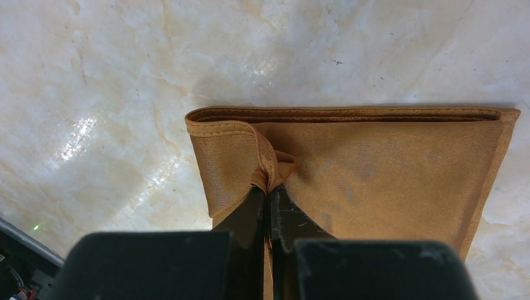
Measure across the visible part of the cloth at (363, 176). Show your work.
Actual size ≈ 17.0 cm
Edges: (199, 168), (492, 184)
Size in pixels = √((492 - 199)² + (184 - 168)²) = 293 px
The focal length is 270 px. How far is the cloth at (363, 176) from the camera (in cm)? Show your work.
Distance = focal length × actual size / size in pixels = 270 × 17.0 / 293 = 15.7 cm
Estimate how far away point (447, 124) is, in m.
0.138
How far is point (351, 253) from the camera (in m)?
0.032
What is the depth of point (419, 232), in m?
0.173
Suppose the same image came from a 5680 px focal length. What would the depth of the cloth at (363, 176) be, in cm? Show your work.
Distance = focal length × actual size / size in pixels = 5680 × 17.0 / 293 = 329.6 cm
